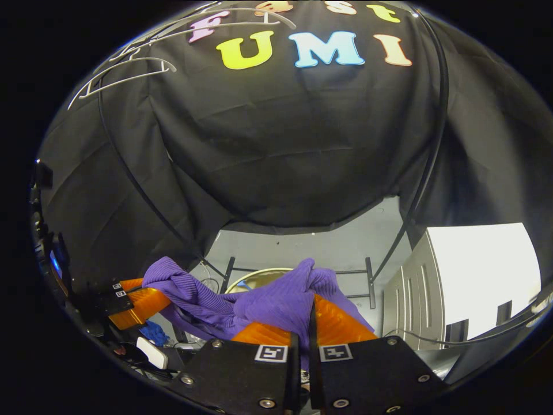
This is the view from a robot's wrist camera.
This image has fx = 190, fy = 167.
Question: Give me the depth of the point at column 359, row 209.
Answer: 112.2 cm

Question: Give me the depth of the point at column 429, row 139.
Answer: 76.1 cm

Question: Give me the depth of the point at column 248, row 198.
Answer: 115.9 cm

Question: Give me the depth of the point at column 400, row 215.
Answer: 104.0 cm

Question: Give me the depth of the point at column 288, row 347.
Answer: 6.7 cm

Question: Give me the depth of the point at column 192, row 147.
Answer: 98.3 cm

